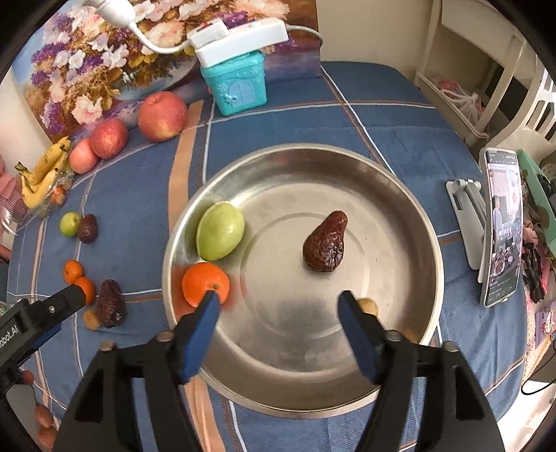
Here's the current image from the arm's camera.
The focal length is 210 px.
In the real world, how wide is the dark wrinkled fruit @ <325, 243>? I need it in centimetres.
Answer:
2.9 centimetres
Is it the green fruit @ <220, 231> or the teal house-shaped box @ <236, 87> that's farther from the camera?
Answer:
the teal house-shaped box
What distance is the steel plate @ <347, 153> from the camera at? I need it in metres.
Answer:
0.177 metres
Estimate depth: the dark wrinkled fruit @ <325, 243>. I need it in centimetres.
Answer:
15.4 centimetres
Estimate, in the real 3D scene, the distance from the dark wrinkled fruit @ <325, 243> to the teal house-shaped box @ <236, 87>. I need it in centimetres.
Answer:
22.4 centimetres
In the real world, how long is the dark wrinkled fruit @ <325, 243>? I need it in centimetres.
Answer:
4.4 centimetres
